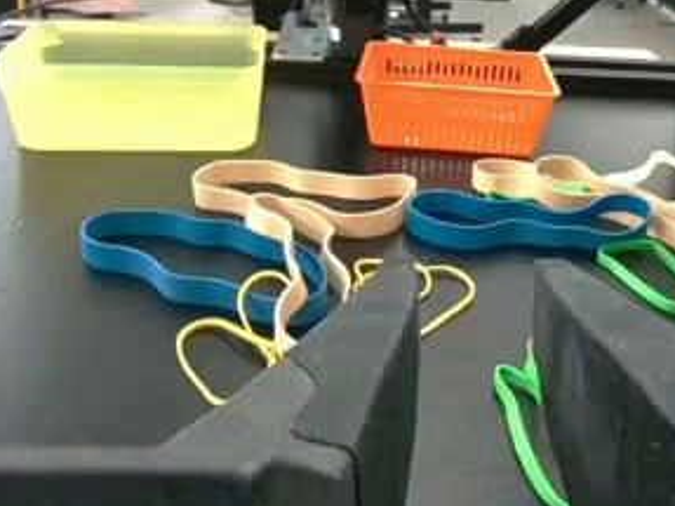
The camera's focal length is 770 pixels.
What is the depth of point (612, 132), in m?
0.66
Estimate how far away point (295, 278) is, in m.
0.37
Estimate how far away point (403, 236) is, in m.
0.47
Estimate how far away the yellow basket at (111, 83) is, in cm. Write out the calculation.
Physical size ~ 17.8 cm
Edges: (1, 85), (262, 85)
Size in pixels = 262 - 1 = 261 px
Distance from the camera = focal length * physical size / size in pixels = 770 * 17.8 / 261 = 52.5 cm
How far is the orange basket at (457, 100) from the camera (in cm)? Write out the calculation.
Physical size ~ 14.0 cm
Edges: (364, 92), (551, 106)
Size in pixels = sqrt((551 - 364)**2 + (106 - 92)**2) = 188 px
Distance from the camera = focal length * physical size / size in pixels = 770 * 14.0 / 188 = 57.3 cm
